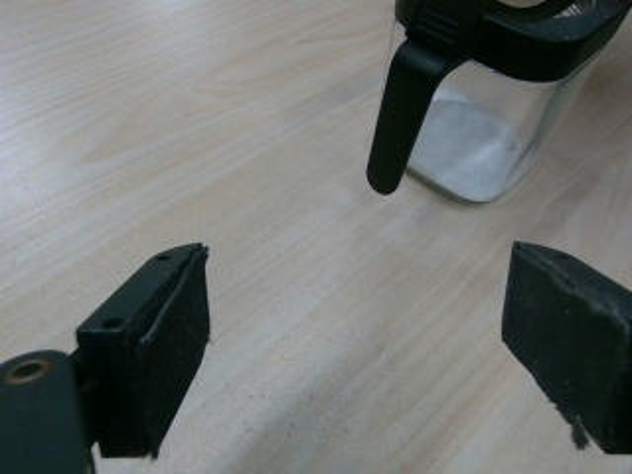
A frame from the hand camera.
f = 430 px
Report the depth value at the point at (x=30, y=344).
5.9 in
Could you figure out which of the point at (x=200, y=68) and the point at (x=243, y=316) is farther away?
the point at (x=200, y=68)
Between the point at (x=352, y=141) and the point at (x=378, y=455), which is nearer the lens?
the point at (x=378, y=455)
